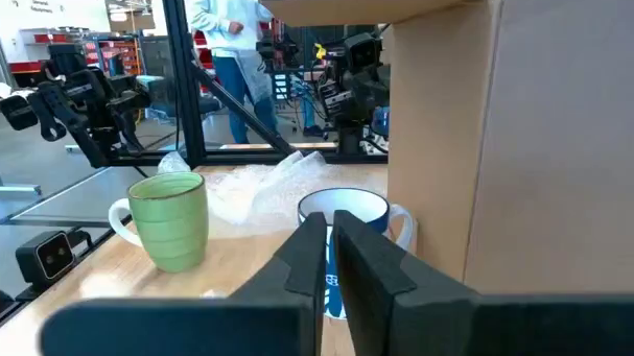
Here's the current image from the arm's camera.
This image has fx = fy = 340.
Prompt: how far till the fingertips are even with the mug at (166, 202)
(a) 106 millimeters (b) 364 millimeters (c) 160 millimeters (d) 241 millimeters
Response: d

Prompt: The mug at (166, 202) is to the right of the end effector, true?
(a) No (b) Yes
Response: a

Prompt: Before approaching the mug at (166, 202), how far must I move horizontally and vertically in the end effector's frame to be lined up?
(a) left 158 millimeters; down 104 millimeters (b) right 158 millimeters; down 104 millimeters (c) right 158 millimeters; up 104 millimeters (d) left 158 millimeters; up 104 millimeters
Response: a

